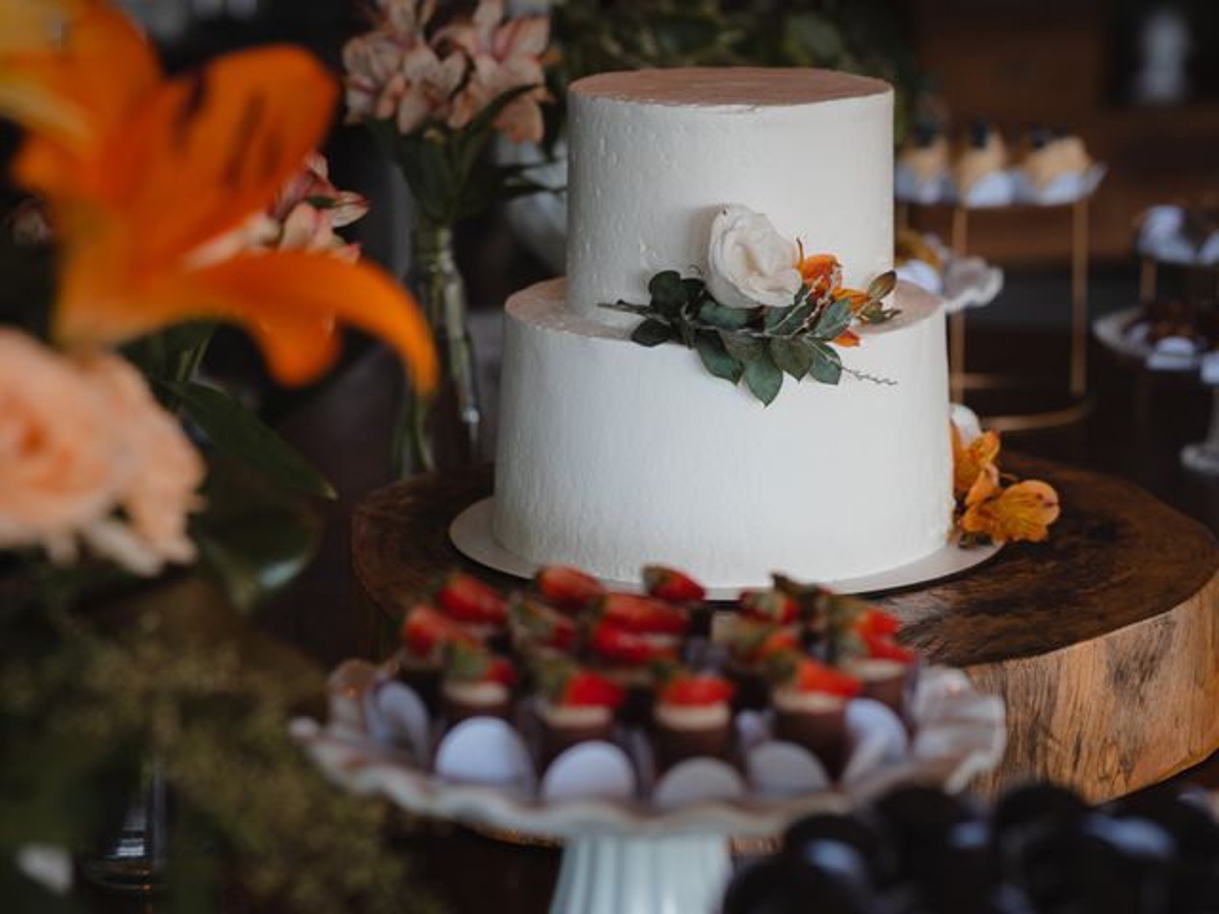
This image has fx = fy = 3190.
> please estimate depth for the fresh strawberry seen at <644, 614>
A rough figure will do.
4 feet
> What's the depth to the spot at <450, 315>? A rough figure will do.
7 feet
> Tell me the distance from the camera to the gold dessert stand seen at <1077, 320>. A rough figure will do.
8 feet
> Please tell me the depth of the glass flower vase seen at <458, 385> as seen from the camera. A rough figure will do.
7 feet
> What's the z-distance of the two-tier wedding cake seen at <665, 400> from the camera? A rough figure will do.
5 feet
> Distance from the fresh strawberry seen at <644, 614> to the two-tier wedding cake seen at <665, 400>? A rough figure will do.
1 foot
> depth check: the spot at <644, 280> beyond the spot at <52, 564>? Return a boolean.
True
